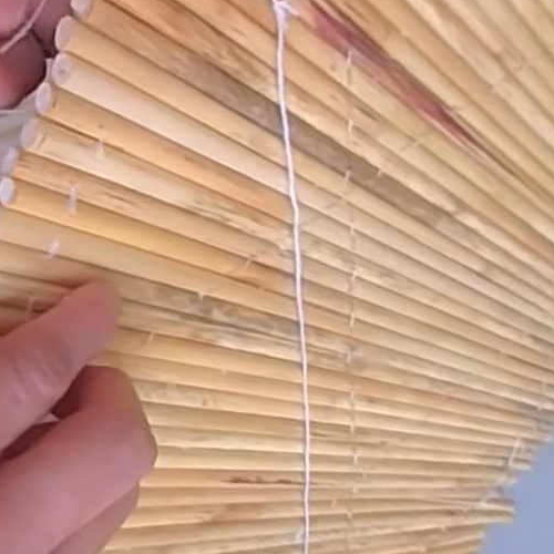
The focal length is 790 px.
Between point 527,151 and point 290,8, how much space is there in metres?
0.175

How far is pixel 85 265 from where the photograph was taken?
0.209 meters

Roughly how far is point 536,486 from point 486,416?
281 millimetres

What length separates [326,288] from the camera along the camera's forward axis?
0.960ft

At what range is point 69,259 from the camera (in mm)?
204

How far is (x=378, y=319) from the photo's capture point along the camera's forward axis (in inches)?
12.98

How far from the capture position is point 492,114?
0.323m

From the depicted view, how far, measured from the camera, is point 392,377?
36.1 cm

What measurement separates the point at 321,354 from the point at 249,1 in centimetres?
14.3

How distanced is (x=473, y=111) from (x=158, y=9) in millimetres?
157

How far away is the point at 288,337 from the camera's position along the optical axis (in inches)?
11.36

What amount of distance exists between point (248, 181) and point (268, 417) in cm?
10.3

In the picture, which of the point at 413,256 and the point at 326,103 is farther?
the point at 413,256

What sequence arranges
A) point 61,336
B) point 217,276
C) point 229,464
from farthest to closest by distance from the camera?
point 229,464, point 217,276, point 61,336

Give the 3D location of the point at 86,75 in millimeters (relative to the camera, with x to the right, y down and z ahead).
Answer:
(-45, -47, 187)

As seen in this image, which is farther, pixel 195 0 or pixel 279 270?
pixel 279 270

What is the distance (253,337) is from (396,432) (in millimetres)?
141

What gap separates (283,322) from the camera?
282 mm

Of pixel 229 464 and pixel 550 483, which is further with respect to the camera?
pixel 550 483

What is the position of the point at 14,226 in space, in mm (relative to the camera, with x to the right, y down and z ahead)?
(-64, -12, 188)

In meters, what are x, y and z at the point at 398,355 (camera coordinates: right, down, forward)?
(0.053, 0.035, 0.354)

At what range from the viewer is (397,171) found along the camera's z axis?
0.293 metres

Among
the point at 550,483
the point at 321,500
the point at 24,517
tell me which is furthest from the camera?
the point at 550,483
